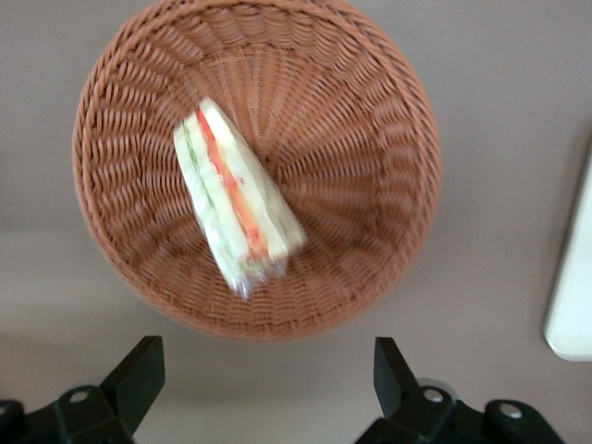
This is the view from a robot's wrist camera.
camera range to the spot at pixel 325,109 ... 30.8 cm
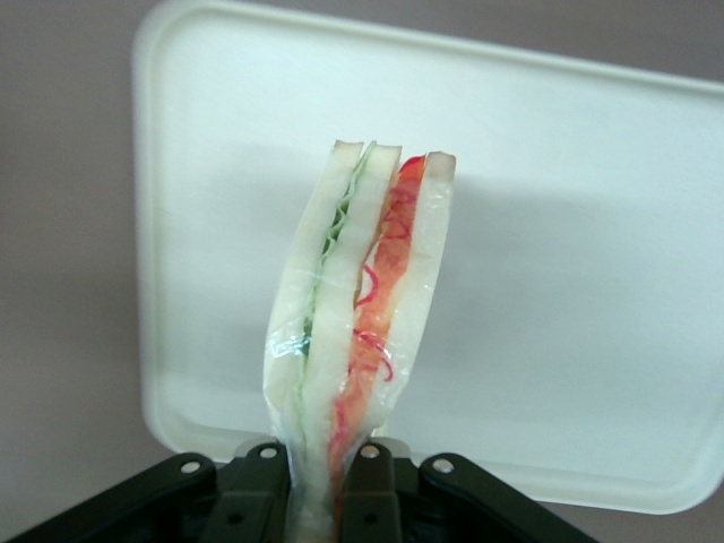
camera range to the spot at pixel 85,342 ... 27.3 cm
